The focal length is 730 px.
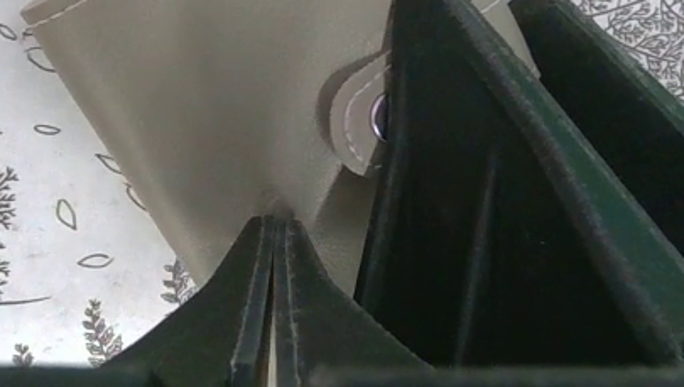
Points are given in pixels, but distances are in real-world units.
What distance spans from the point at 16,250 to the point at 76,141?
0.026m

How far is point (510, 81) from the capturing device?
11.9cm

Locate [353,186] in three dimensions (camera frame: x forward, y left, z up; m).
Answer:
(0.145, -0.002, 0.002)

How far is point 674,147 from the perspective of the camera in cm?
13.8

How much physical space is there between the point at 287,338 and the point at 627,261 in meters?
0.047

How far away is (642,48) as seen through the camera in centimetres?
17.8

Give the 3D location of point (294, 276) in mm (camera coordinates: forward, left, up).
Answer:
(111, 7, -12)

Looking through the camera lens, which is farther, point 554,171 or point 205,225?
point 205,225

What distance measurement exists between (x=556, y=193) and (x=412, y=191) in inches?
1.20

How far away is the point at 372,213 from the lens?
13.8cm

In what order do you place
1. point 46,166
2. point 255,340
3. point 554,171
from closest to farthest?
1. point 255,340
2. point 554,171
3. point 46,166

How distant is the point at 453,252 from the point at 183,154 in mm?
52

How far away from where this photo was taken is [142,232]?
0.152 m

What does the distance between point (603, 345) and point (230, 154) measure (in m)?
0.072

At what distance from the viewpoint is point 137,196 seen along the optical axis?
0.488 ft

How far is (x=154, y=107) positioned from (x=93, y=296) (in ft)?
0.159

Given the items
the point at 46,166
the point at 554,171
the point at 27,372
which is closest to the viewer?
the point at 27,372

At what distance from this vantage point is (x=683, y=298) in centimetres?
10.0

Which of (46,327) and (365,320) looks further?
(46,327)

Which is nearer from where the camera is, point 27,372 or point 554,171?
point 27,372

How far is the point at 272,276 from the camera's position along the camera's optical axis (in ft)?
0.370

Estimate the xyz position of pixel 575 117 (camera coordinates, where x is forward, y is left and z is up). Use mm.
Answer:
(150, -47, 16)

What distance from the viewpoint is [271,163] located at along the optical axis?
139 mm
